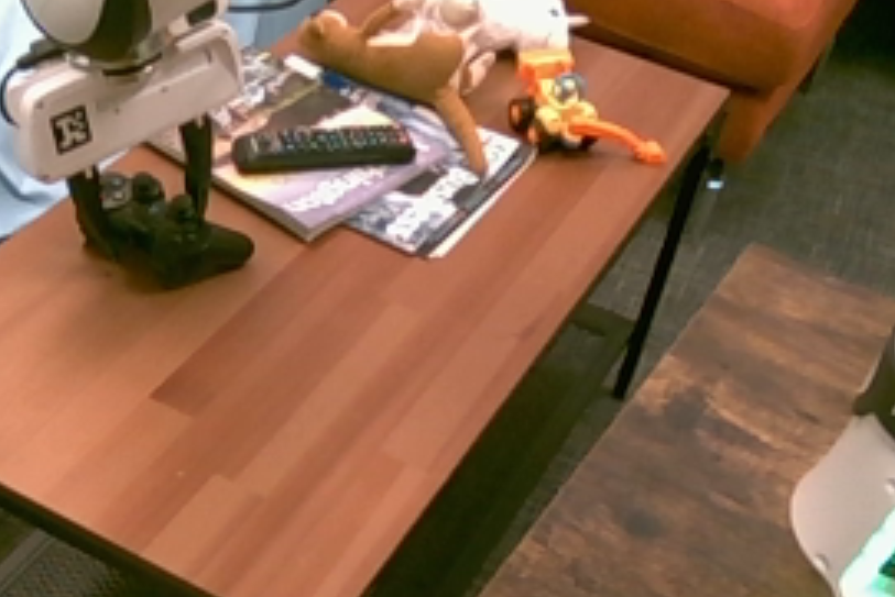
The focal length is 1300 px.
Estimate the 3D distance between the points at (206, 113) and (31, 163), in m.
0.16
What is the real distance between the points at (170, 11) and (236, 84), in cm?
22.3
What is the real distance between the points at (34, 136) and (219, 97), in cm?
16.6
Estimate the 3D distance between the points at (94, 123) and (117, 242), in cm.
11.0
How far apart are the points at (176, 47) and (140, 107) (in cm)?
5.3
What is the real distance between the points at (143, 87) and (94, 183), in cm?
8.4
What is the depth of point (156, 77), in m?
1.01
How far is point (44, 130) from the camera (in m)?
0.97
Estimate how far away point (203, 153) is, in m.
1.08
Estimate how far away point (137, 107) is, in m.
1.01
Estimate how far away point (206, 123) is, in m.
1.06
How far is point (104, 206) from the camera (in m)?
1.04
